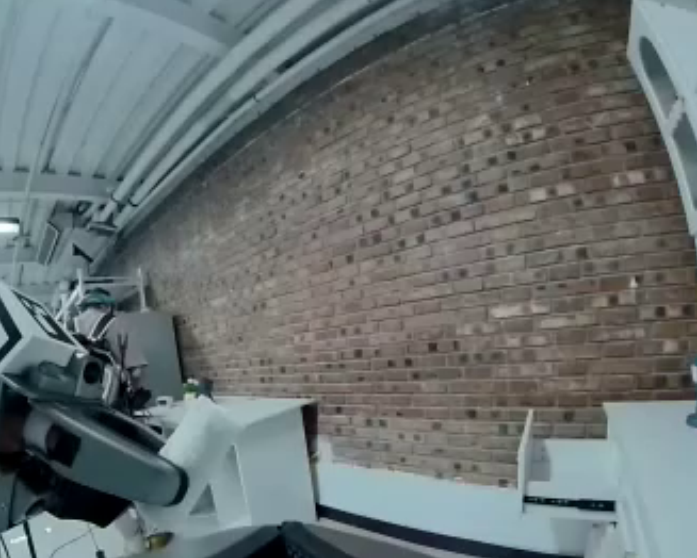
Depth-wise, the surface at x=171, y=167 or the surface at x=33, y=322: which comes first?
A. the surface at x=171, y=167 B. the surface at x=33, y=322
Answer:
B. the surface at x=33, y=322
Based on this photo, what's the distance between the surface at x=423, y=367 and the surface at x=529, y=473?
A. 1.16 m B. 3.94 m C. 0.63 m D. 2.14 m
Answer:
C. 0.63 m
From where this photo was taken, how far away is the surface at x=173, y=360?
A. 4.34 m B. 2.36 m
Answer:
B. 2.36 m
How far does the camera sit from the surface at x=423, y=367?
A. 1.40 m B. 1.97 m
Answer:
A. 1.40 m
Of the surface at x=529, y=473 and the surface at x=175, y=184, is the latter farther from the camera?
A. No B. Yes
Answer:
B. Yes
In three-dimensional space, how far apart are the surface at x=175, y=184 and the surface at x=33, y=322?
A. 7.33 m B. 11.91 m C. 4.51 m D. 2.78 m
Answer:
D. 2.78 m
how about the surface at x=50, y=265, is it farther than 6.9 m from the camera
A. Yes B. No
Answer:
B. No
Length of the straight line joining the surface at x=50, y=265 and the surface at x=173, y=360?
A. 2.66 m B. 0.95 m C. 0.57 m D. 1.59 m
Answer:
A. 2.66 m
